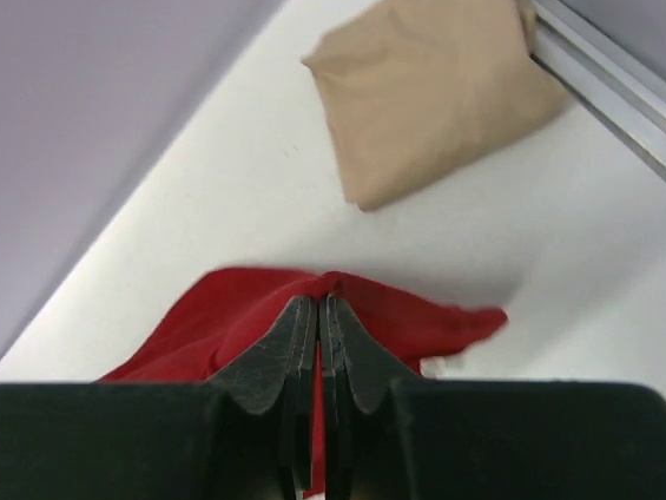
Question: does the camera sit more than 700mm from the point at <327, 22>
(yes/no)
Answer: no

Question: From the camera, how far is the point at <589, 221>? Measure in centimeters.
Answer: 43.5cm

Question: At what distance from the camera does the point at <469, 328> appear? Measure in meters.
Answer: 0.461m

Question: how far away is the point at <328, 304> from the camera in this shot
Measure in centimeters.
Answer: 13.1cm

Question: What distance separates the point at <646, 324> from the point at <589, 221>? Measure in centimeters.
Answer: 10.2cm

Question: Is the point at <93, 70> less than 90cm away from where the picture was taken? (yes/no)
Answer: yes

